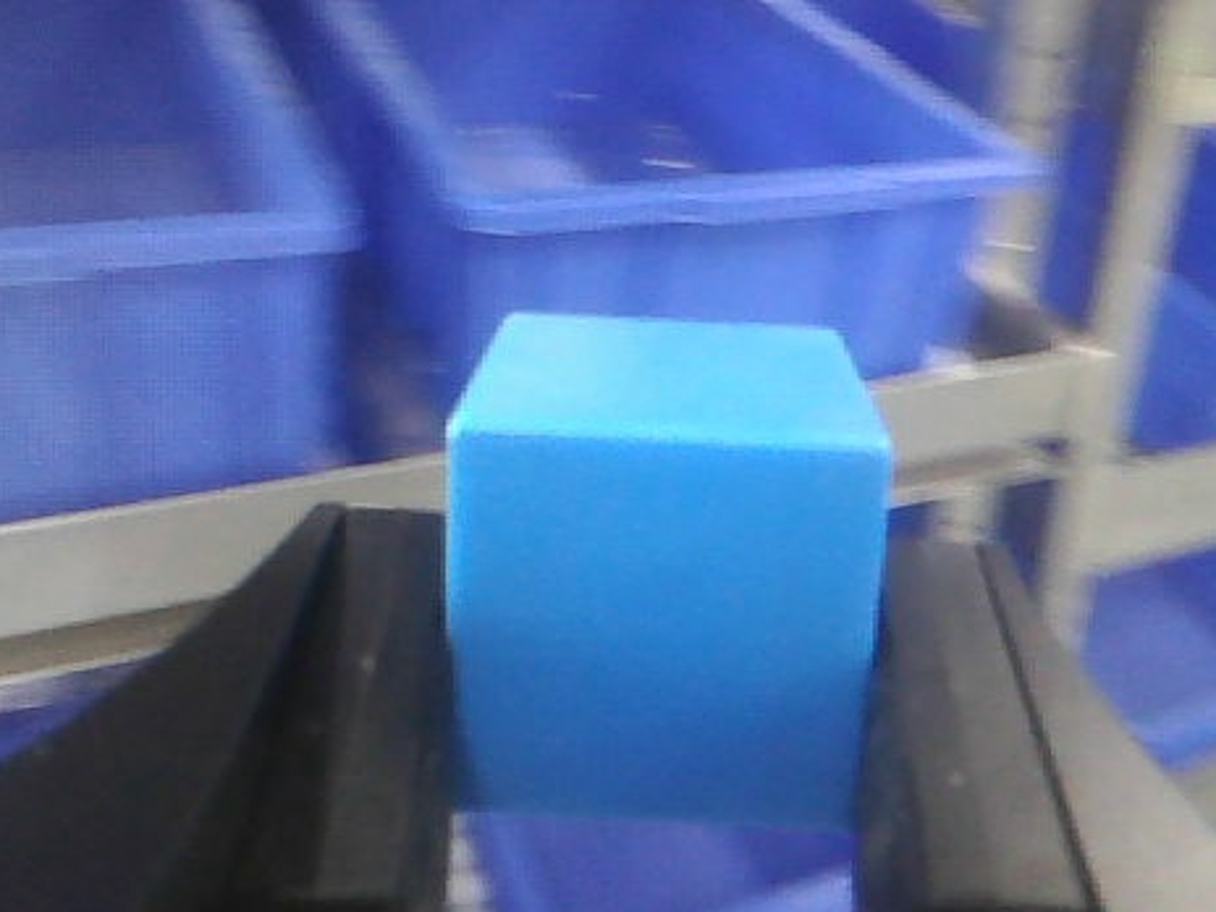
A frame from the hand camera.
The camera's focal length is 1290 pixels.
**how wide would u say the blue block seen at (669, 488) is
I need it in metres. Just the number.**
0.034

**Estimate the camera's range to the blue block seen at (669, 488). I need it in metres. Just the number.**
0.098

